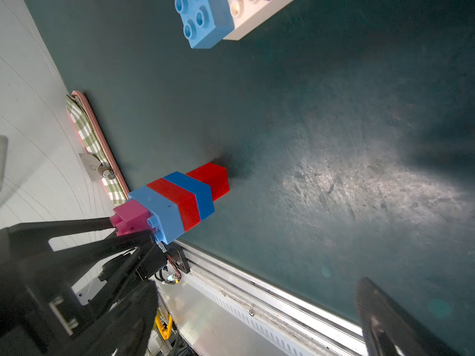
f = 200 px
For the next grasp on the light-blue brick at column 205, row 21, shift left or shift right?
left
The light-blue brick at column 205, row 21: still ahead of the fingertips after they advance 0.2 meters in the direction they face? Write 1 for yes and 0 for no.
0
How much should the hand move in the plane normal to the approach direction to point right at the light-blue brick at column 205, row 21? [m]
left: 0.031 meters / up: 0.115 meters
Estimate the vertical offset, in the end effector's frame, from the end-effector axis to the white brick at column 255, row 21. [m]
up: 0.117 meters
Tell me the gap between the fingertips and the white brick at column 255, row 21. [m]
roughly 0.166 meters
